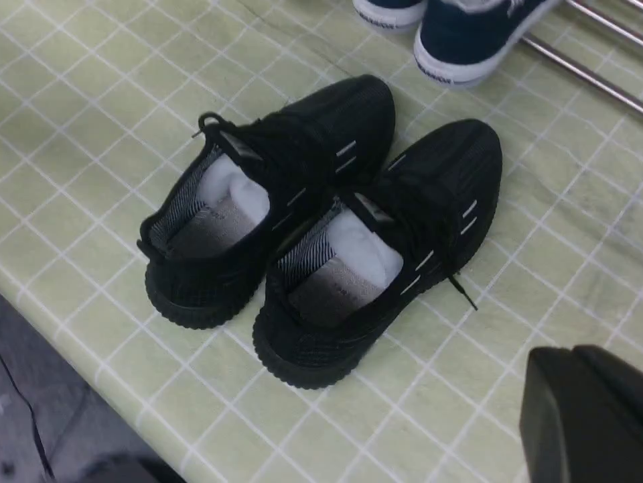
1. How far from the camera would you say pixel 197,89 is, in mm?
576 mm.
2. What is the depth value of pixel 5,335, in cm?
128 cm.
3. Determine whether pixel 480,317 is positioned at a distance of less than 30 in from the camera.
Yes.
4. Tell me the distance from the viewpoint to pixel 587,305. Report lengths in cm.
48 cm.
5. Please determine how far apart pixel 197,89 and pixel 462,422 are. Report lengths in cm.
38 cm.
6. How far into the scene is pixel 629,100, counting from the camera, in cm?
56 cm.
